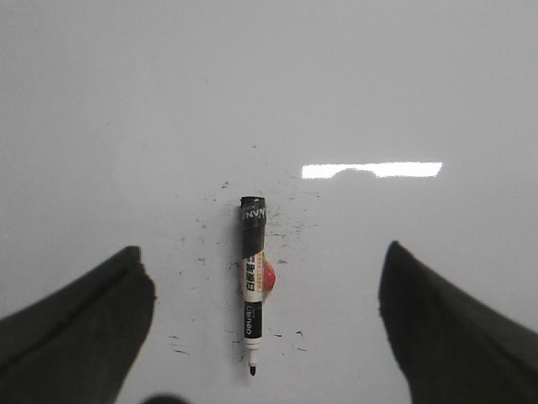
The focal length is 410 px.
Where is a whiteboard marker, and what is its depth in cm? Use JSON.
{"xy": [253, 205], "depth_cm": 32.3}
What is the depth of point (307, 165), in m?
0.35
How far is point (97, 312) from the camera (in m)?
0.09
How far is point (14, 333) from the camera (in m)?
0.07
